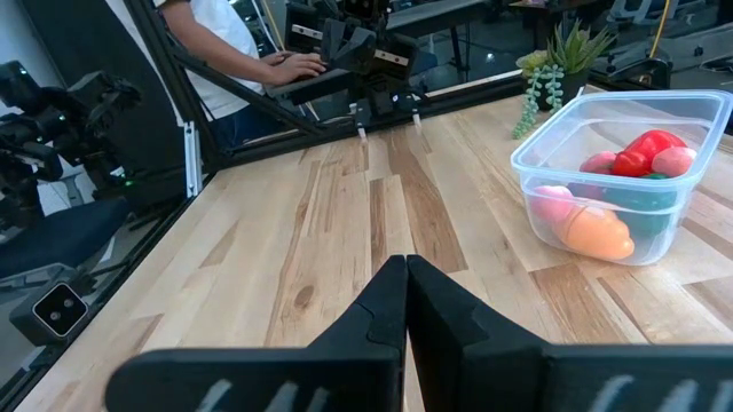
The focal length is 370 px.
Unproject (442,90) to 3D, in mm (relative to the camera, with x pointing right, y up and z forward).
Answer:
(152, 257, 829)

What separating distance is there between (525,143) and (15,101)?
78.3cm

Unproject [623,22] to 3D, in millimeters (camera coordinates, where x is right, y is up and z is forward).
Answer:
(2297, 1703, 3413)

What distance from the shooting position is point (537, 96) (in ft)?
1.91

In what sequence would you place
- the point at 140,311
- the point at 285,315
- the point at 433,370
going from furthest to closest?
the point at 140,311, the point at 285,315, the point at 433,370

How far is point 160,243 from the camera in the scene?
20.96 inches

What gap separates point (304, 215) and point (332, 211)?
0.134 feet

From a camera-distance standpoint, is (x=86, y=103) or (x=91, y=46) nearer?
(x=86, y=103)

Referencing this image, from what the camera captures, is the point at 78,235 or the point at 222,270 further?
the point at 78,235

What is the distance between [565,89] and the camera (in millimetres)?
567

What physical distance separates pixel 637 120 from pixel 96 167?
2.994 ft

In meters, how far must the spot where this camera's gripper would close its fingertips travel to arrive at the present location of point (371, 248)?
0.29

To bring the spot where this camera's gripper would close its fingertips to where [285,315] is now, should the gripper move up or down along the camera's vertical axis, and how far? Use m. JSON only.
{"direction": "down", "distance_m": 0.080}

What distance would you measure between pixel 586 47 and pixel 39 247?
1955mm

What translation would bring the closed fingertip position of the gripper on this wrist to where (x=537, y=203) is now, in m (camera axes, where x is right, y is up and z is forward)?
(0.121, 0.021, 0.191)

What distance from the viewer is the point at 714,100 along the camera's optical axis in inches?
12.13

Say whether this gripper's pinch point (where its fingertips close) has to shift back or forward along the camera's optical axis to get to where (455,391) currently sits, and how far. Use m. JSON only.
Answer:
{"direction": "back", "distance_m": 0.048}

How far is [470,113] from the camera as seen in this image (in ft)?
2.24

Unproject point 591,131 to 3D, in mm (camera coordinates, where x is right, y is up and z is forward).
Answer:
(229, 80, 392)

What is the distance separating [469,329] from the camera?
6.3 cm

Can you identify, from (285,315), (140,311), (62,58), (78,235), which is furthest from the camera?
(62,58)

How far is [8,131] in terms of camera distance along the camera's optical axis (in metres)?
0.58

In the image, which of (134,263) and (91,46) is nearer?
(134,263)

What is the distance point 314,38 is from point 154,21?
328 millimetres

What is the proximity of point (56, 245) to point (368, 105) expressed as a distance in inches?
58.69

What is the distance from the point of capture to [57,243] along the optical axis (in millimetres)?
1495

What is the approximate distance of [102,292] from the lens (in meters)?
0.44
